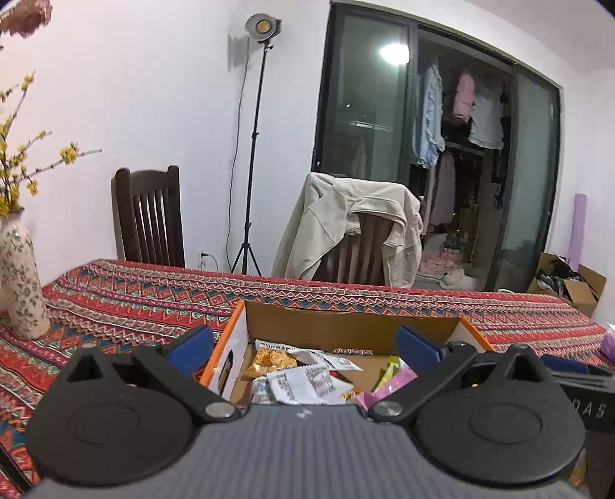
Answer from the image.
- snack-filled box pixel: x=346, y=324
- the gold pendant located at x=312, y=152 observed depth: not visible
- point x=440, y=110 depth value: 2208 millimeters
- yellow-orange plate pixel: not found
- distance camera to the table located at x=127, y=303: 437 millimeters
